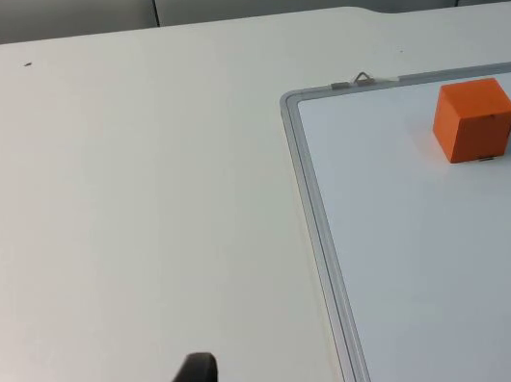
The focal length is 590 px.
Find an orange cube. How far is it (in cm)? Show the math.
Pixel: (473, 119)
Edge pixels: (468, 81), (480, 159)
Size in the image = √((480 − 468)² + (159 − 81)²) = 79 px
Physical size ≈ 7.0 cm
Distance = focal length × physical size ÷ size in the image = 590 × 7.0 ÷ 79 = 52.3 cm
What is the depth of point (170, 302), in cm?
46.4
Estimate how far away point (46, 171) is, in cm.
57.9
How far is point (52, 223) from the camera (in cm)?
53.1
